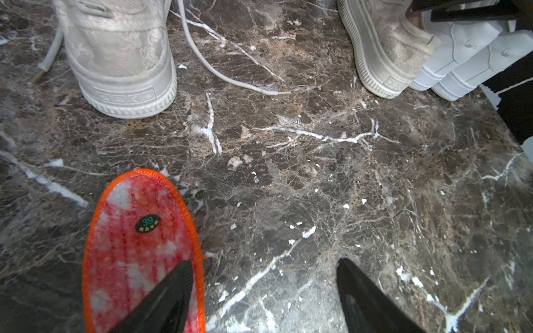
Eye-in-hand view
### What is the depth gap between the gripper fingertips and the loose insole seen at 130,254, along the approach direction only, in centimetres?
3.1 centimetres

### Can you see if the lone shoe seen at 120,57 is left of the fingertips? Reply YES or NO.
YES

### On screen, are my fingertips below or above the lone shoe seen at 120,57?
Below

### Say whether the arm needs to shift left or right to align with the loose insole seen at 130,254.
Left

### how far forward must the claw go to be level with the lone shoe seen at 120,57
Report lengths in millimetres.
86 millimetres

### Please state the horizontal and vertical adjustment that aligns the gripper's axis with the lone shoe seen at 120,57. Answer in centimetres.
Left: 9.9 centimetres, then up: 8.9 centimetres

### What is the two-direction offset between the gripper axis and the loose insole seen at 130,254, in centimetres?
Left: 9.6 centimetres, then down: 3.0 centimetres

